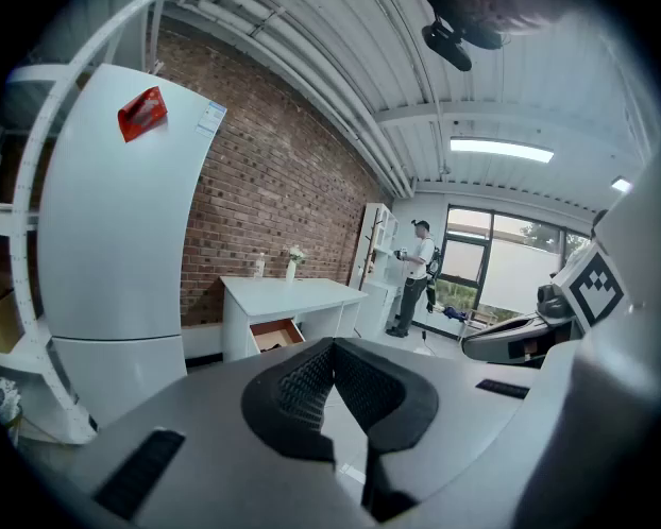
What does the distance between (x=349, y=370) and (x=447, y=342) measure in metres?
3.233

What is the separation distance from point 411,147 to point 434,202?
1307 millimetres

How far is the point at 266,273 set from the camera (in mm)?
1334

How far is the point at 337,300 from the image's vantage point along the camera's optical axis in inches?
48.06

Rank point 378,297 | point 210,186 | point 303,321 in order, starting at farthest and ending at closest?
1. point 378,297
2. point 303,321
3. point 210,186

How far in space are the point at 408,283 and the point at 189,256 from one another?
8.008 feet

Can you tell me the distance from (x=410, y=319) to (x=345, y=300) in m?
1.538

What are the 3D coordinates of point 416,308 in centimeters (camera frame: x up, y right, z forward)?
(-87.1, 167.2, 288.2)

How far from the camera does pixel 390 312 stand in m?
2.746

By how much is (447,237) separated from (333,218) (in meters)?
2.492

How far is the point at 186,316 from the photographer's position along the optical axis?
871 mm

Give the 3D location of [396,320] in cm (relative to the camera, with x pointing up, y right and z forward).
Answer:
(-110.8, 130.9, 295.7)

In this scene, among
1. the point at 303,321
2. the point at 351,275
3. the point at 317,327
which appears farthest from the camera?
the point at 351,275

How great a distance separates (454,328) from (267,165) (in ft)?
12.036

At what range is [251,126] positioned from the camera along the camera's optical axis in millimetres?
883

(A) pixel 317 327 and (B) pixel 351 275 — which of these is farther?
(B) pixel 351 275

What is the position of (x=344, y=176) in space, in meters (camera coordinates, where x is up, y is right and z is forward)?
(1.091, 0.179, 1.837)

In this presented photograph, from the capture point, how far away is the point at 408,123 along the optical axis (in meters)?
1.321

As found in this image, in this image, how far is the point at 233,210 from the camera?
0.998 m

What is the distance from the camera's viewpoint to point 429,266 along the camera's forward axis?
2.148 m

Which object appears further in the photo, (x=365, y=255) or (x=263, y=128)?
(x=365, y=255)

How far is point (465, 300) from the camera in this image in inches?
102.99
